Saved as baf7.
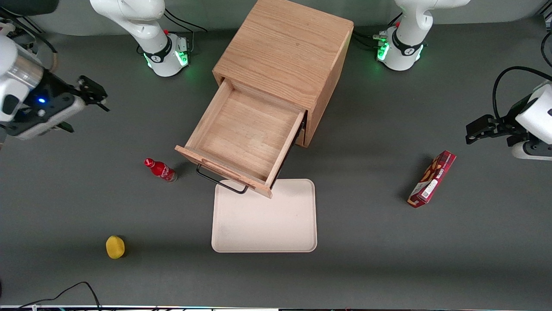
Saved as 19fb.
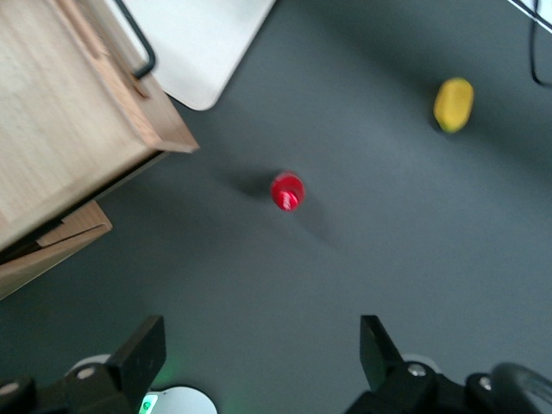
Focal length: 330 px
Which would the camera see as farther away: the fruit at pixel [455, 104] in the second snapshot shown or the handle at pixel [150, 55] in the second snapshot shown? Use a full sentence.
For the fruit at pixel [455, 104] in the second snapshot shown versus the handle at pixel [150, 55] in the second snapshot shown, the deeper object is the fruit.
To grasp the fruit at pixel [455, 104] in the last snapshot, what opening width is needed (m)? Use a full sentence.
From the image, the width of the fruit at pixel [455, 104] in the last snapshot is estimated at 0.062 meters.
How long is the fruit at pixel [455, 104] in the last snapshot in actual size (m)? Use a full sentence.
The object referred to as the fruit at pixel [455, 104] in the last snapshot is roughly 0.090 meters long.
